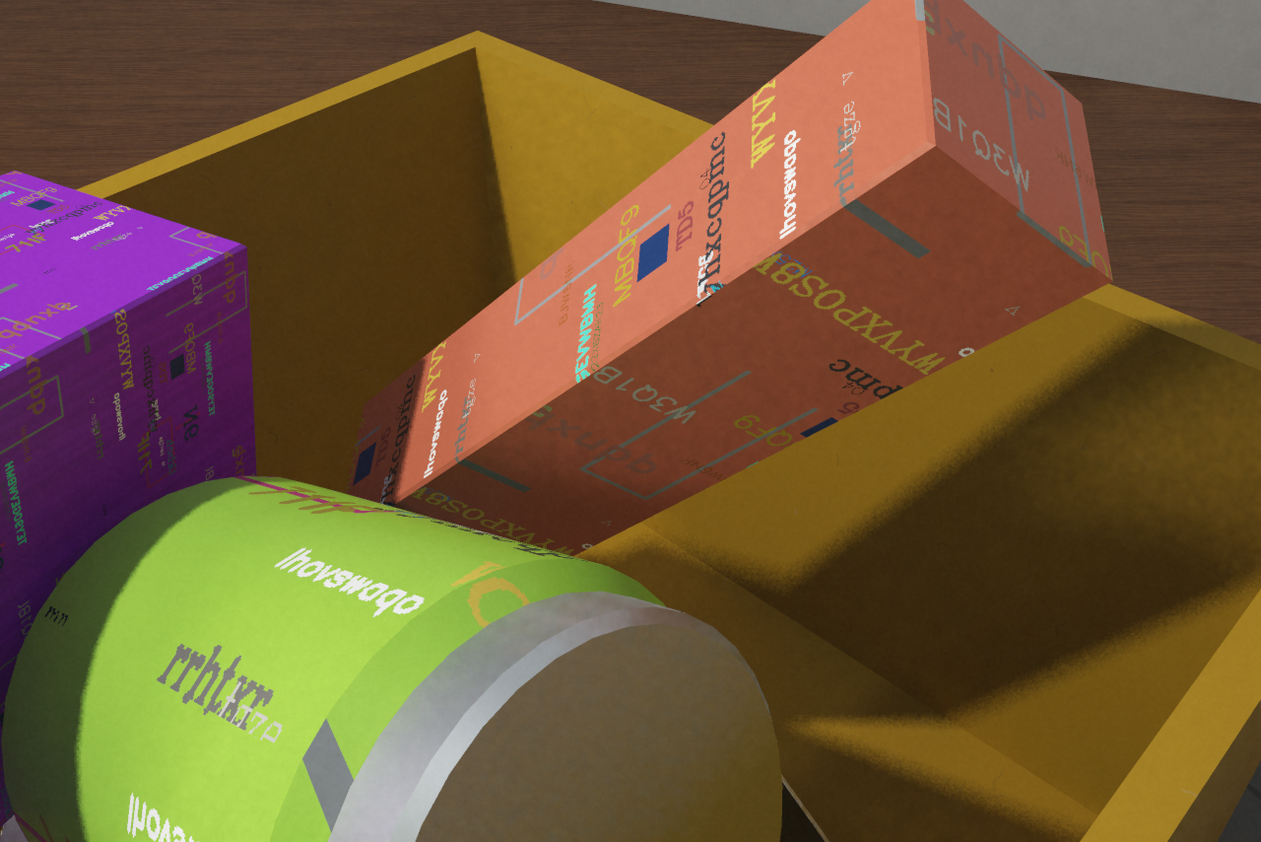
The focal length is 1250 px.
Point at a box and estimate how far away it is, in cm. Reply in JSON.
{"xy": [757, 287], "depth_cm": 20.2}
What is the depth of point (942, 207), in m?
0.184
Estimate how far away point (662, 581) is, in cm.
45.2
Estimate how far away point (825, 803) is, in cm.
38.2
